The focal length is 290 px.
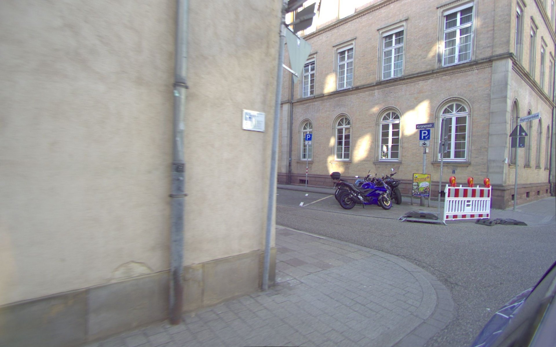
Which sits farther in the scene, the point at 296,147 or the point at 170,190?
the point at 296,147

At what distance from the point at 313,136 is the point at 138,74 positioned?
17194mm

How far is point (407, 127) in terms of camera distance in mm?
14849

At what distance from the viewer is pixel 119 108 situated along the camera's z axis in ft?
7.83

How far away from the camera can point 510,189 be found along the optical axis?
37.7 feet

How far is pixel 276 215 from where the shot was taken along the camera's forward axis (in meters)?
8.64

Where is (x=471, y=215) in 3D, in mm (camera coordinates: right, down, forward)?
(5843, 1288, 8512)

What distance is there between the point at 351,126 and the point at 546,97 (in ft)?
37.6

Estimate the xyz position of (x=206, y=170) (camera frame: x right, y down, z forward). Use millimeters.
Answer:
(-689, 4, 2922)

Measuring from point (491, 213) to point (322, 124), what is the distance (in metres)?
11.1

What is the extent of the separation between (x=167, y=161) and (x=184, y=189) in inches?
12.4

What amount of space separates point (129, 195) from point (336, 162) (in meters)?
16.1

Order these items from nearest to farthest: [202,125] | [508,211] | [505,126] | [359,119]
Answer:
[202,125] < [508,211] < [505,126] < [359,119]

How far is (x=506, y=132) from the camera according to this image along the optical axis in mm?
11327

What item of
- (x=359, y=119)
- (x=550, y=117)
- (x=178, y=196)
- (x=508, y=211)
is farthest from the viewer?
(x=550, y=117)

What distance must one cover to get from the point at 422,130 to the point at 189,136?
11.0m

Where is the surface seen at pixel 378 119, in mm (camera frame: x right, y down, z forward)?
(5672, -2670, 15598)

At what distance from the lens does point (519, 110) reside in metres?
13.0

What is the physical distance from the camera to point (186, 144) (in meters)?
2.77

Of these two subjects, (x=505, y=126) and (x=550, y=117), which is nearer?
(x=505, y=126)

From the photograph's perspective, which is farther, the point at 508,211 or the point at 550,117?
the point at 550,117

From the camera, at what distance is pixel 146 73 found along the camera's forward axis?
98.9 inches

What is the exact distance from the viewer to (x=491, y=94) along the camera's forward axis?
462 inches
